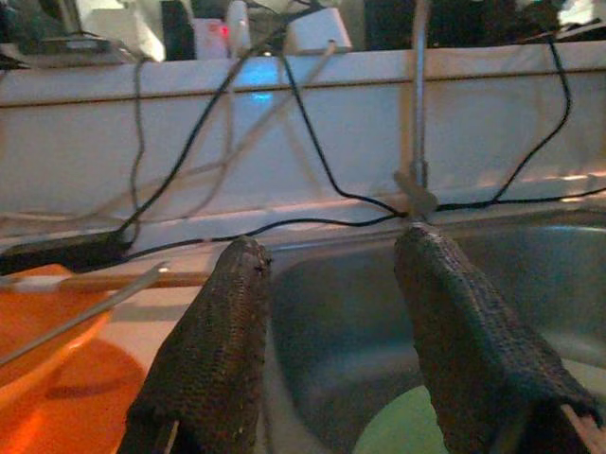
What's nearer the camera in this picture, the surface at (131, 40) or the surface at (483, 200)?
the surface at (131, 40)

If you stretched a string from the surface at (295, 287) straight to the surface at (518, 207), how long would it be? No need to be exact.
37 centimeters

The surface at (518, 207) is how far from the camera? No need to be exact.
57 centimeters

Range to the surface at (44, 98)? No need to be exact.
43 centimeters

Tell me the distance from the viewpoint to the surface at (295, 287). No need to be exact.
43 centimeters

